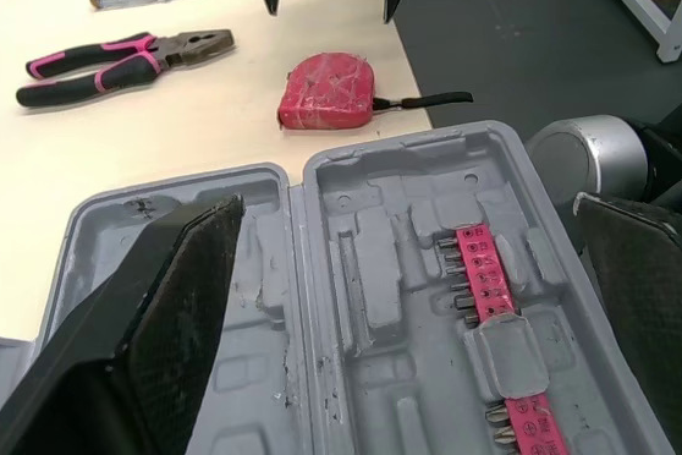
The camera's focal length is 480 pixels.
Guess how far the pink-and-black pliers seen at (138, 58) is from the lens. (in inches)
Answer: Looks like 13 inches.
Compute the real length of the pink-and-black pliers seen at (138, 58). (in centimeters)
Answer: About 15 centimeters, I think.
